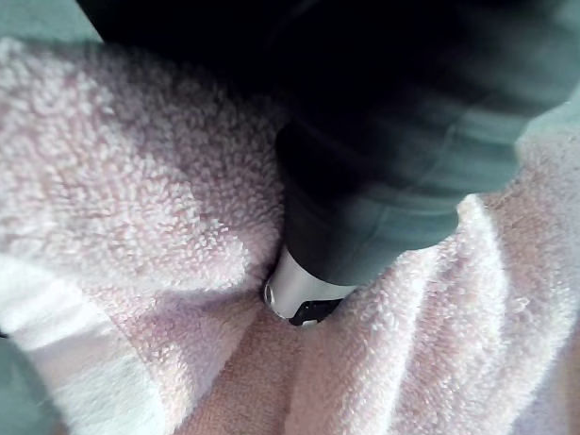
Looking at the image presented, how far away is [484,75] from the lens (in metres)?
0.052

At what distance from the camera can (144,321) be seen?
81 mm

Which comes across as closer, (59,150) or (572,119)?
(59,150)

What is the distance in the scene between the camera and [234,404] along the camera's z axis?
9.4 centimetres

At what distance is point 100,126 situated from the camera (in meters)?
0.076

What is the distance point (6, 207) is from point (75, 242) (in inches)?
0.77

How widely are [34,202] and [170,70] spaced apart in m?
0.049

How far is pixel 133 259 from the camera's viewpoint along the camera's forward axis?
79 millimetres

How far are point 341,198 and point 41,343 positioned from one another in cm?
9.1

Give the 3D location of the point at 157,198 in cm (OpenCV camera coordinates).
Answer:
(-3.6, -0.5, 8.0)

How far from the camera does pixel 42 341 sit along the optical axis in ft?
0.259

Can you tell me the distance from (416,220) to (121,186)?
0.081 metres

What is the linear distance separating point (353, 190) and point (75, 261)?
7.6 cm

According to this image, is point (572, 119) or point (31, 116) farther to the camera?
point (572, 119)

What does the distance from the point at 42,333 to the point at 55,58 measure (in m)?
0.072

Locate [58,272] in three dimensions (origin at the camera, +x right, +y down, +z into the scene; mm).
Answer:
(-63, 15, 79)

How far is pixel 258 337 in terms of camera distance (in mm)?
96

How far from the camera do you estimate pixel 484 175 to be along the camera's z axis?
2.77 inches

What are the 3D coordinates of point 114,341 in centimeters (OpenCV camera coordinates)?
(-4.9, 3.4, 8.0)

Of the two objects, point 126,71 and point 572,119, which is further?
point 572,119

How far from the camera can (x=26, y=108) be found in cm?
7.3
